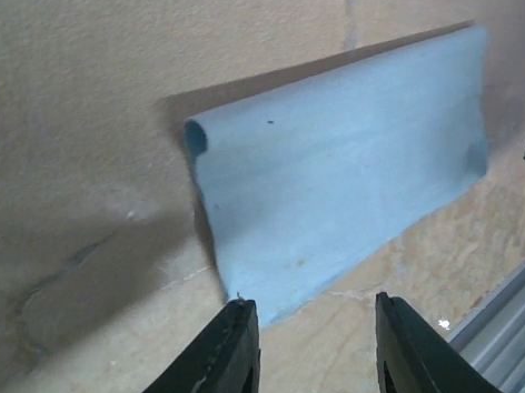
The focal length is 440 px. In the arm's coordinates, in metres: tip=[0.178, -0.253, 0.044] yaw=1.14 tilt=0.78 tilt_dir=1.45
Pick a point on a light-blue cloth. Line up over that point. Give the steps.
Light-blue cloth: at (316, 168)
Going straight down, the gripper lands at: (232, 270)
Gap right in the image ≈ 0.031 m
Gap up in the image ≈ 0.024 m
Image right, in the arm's axes = (cos(yaw), sin(yaw)) = (cos(1.14), sin(1.14)) = (0.418, 0.909)
Image up, in the arm's axes = (-sin(yaw), cos(yaw)) = (-0.909, 0.418)
Move = gap right × image right + gap up × image up = 0.031 × (0.418, 0.909) + 0.024 × (-0.909, 0.418) = (-0.009, 0.038) m
Goal = tip + move = (0.178, -0.253) + (-0.009, 0.038) = (0.169, -0.215) m
Length of the move = √((-0.009)² + 0.038²) = 0.039 m
Already lined up (within 0.02 m)? 0.039 ≥ 0.02, so no
